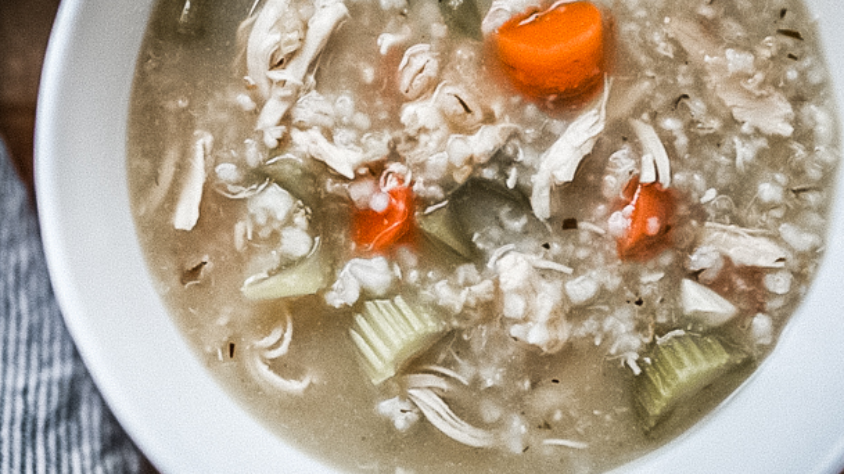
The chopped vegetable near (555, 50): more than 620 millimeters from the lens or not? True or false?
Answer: False
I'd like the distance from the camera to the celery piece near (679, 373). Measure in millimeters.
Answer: 279 millimeters
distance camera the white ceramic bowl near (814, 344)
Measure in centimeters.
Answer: 28.1 centimeters
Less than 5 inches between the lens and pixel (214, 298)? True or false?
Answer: False
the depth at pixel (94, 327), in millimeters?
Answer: 269 millimeters
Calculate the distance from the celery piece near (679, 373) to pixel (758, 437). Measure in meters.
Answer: 0.019 meters
